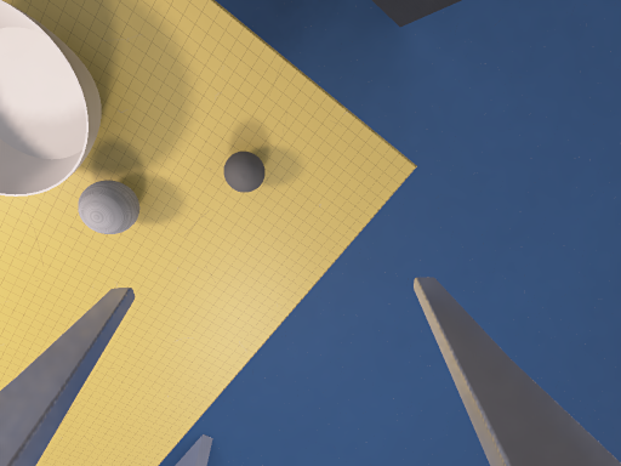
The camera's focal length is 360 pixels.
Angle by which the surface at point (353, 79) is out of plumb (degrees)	90 degrees
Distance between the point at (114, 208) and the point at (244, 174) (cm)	13.3 centimeters
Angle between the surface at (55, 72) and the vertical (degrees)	90 degrees
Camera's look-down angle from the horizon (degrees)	66 degrees
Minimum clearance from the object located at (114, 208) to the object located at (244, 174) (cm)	9.7 centimeters
